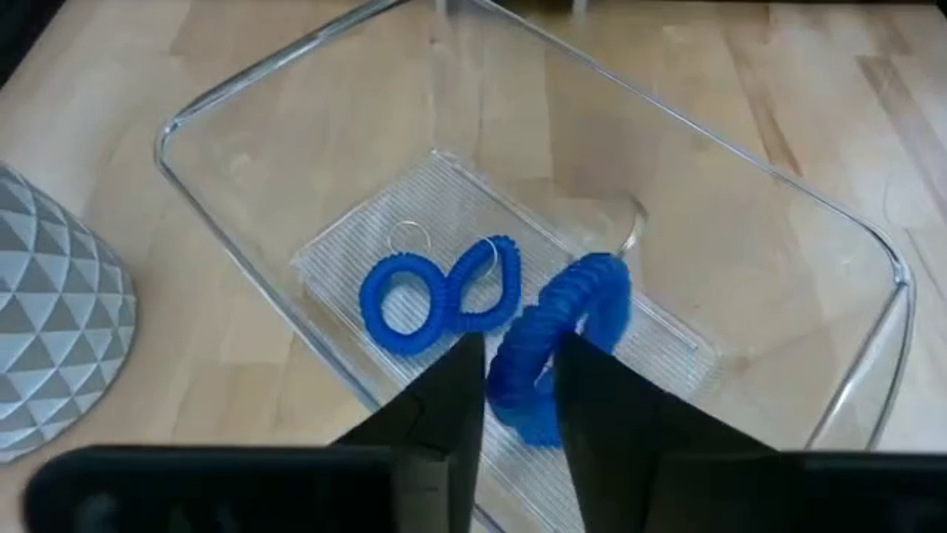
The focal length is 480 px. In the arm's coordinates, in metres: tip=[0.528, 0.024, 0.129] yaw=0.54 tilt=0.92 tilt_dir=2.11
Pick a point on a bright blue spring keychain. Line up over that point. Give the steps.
Bright blue spring keychain: pixel (524, 353)
Going straight down, the gripper lands at: (522, 355)
Error right in the picture ≈ 0.001 m
Error up in the picture ≈ -0.001 m
Picture right, in the arm's axes = (cos(yaw), sin(yaw)) = (cos(0.54), sin(0.54)) = (0.858, 0.514)
Picture up, in the arm's axes = (-sin(yaw), cos(yaw)) = (-0.514, 0.858)
Move = error right × picture right + error up × picture up = 0.001 × (0.858, 0.514) + (-0.001) × (-0.514, 0.858) = (0.001, 0.000) m
Goal = tip + move = (0.528, 0.024) + (0.001, 0.000) = (0.529, 0.024) m
Length of the move = √(0.001² + 0.000²) = 0.001 m
Lined up to begin with (within 0.02 m)? 0.001 < 0.02, so yes
